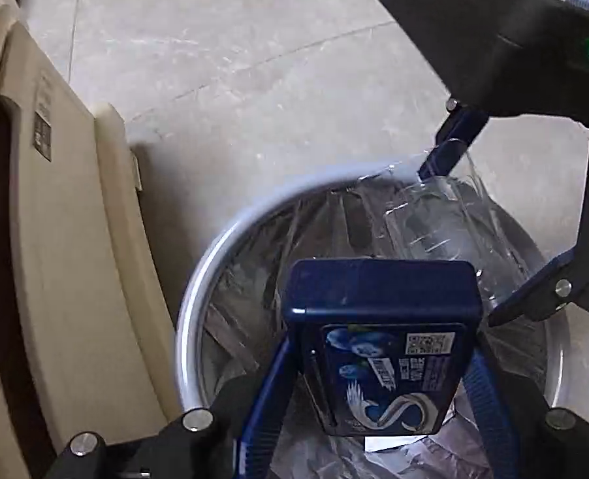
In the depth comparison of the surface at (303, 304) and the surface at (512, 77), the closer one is the surface at (512, 77).
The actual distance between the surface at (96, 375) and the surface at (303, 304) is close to 258 millimetres.
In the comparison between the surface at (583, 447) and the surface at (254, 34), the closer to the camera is the surface at (583, 447).
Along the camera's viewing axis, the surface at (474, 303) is 91 millimetres out.
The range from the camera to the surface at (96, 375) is 278 millimetres.
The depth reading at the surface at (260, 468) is 76 millimetres.
